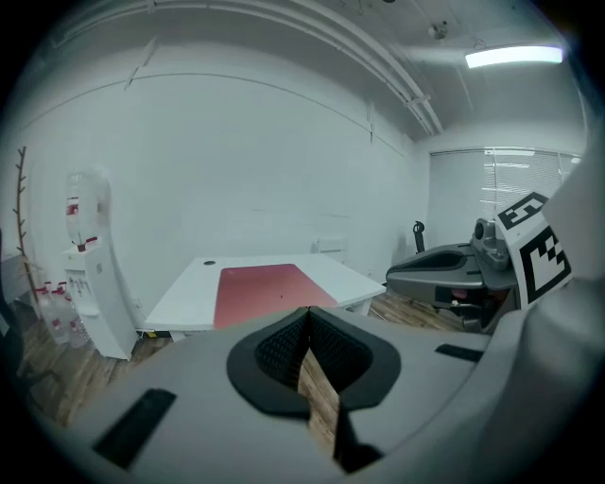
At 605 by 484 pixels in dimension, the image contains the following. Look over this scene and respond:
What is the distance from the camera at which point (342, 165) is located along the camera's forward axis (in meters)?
1.29

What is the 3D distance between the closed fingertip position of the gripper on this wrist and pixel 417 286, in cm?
11.0

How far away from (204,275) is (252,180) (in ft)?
2.33

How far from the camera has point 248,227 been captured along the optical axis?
100.1 cm

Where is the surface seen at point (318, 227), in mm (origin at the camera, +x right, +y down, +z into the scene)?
(132, -115, 1285)

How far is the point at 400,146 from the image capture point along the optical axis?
173.5 centimetres

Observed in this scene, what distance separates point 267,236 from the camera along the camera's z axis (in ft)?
3.54

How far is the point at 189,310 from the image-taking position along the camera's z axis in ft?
1.13

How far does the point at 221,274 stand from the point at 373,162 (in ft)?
6.12

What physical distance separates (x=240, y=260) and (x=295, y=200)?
2.066 feet

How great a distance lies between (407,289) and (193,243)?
111.5 centimetres

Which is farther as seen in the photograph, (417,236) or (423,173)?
(423,173)

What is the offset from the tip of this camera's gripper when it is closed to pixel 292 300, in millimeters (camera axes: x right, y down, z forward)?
(-46, 157, 365)

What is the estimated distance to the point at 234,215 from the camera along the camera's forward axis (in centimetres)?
94.0

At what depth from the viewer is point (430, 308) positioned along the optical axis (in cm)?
145.1

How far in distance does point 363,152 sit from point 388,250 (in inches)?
55.06

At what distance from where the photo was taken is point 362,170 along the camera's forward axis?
1.42m

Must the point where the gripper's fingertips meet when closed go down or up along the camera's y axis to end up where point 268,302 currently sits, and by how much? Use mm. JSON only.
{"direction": "down", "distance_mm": 156}

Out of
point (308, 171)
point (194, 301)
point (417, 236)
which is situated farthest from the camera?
point (417, 236)

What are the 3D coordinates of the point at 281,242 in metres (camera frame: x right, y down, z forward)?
(-0.180, 0.020, 1.144)

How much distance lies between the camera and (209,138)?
2.435ft

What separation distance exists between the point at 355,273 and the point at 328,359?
0.75 m

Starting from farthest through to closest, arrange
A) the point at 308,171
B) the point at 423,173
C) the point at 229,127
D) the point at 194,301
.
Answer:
the point at 423,173
the point at 308,171
the point at 229,127
the point at 194,301

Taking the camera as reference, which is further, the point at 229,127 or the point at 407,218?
the point at 407,218

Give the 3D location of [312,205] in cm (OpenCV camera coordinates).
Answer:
(7.7, -29.9, 121.5)

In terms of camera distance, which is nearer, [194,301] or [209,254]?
[194,301]

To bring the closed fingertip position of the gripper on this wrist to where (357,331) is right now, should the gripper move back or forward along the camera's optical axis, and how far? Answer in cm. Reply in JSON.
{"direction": "back", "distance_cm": 4.2}
